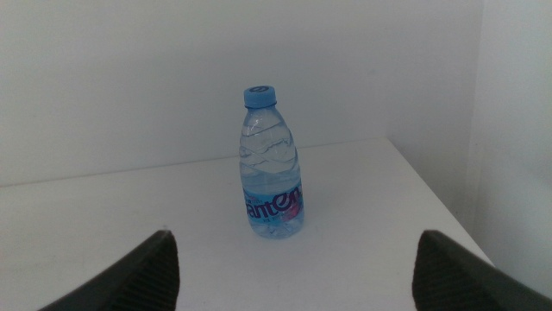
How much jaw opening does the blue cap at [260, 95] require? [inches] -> Somewhere near 1.2 in.
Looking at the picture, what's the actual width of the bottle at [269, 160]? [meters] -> Roughly 0.061 m.
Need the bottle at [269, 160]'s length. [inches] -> Somewhere around 6.5 in.
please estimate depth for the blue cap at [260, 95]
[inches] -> I'd estimate 14.8 in.
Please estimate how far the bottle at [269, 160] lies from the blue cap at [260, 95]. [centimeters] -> My estimate is 6.6 cm.
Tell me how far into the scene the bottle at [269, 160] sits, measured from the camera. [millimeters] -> The depth is 394 mm.
